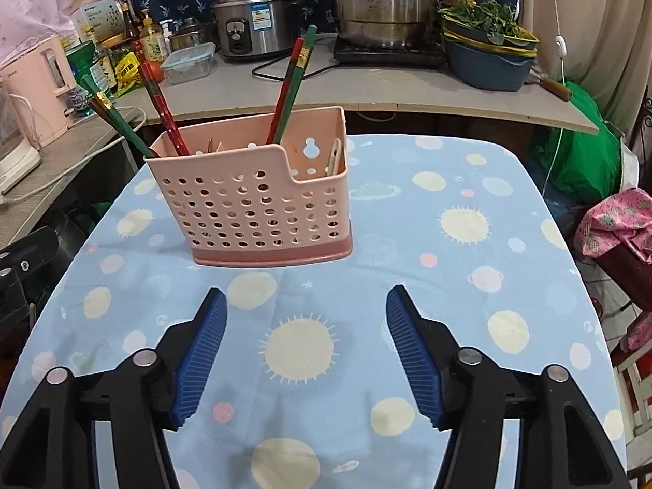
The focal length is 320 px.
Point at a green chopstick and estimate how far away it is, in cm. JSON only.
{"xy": [303, 61], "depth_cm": 25.1}
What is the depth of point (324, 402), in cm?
23.2
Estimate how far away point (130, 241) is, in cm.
40.4
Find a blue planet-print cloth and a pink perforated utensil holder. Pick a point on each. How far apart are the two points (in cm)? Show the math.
Blue planet-print cloth: pixel (308, 435), depth ≈ 21.1 cm
Pink perforated utensil holder: pixel (248, 206), depth ≈ 29.5 cm
Gap in the image plane ≈ 19.2 cm
Depth gap = 29.5 − 21.1 = 8.4 cm
Distance = √(gap in the image plane² + depth gap²) = √(19.2² + 8.4²) = 21.0 cm
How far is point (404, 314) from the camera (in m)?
0.09
